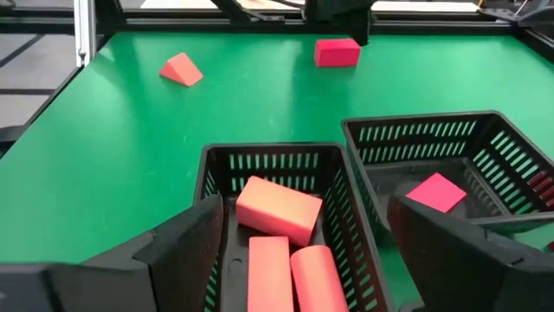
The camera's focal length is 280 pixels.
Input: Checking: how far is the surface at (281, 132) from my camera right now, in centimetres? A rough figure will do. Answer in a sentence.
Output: The z-distance from the camera to the surface at (281, 132) is 31 cm.
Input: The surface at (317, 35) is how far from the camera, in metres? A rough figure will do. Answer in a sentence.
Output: The estimated depth of the surface at (317, 35) from the camera is 0.49 m.
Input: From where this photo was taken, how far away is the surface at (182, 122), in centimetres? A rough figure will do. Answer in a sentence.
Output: From where the picture was taken, the surface at (182, 122) is about 32 cm away.
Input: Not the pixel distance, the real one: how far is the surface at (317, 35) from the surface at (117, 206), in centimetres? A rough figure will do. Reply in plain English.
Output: Straight-line distance, the surface at (317, 35) to the surface at (117, 206): 42 cm.
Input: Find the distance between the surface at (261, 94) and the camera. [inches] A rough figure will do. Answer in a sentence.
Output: From the lens, the surface at (261, 94) is about 14 in away.
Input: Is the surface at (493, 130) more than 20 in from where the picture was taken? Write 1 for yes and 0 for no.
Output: 0
